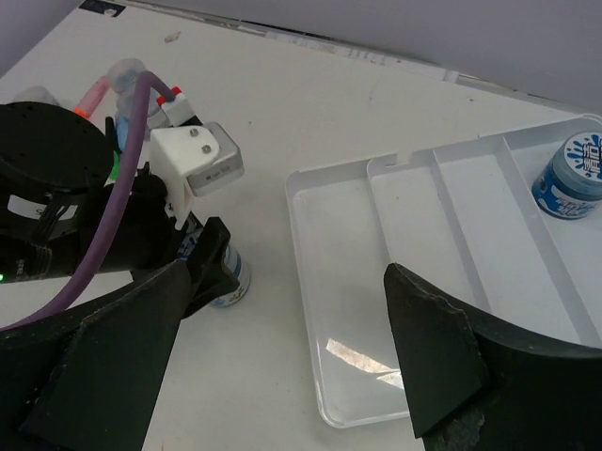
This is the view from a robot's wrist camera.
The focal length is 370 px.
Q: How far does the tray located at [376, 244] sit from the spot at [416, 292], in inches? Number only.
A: 12.2
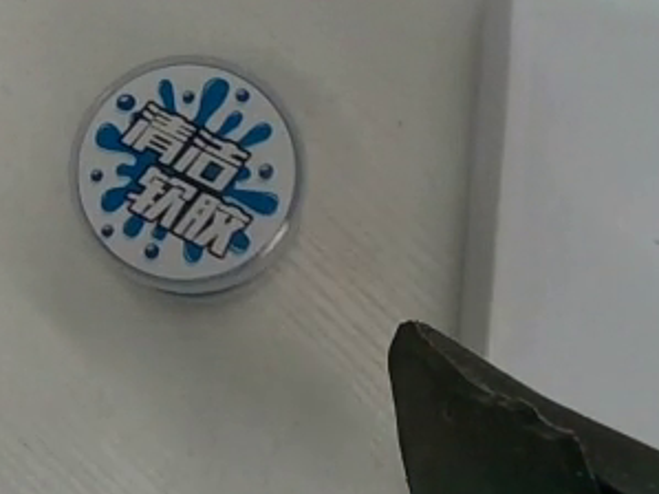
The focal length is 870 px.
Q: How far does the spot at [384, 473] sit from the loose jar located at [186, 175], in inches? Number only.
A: 4.9
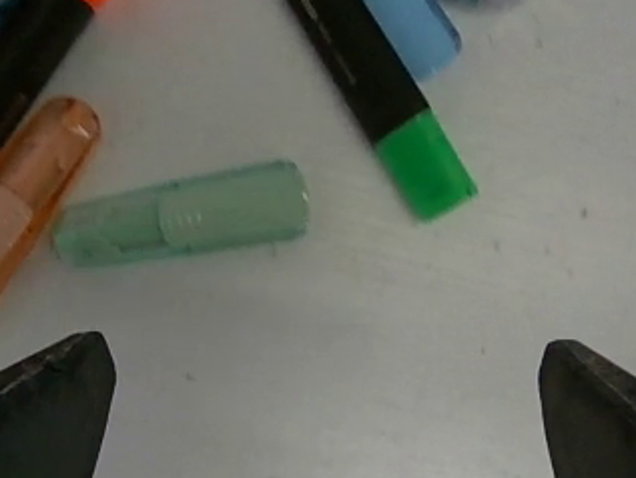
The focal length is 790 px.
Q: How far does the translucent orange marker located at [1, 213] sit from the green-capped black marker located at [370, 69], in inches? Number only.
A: 5.0
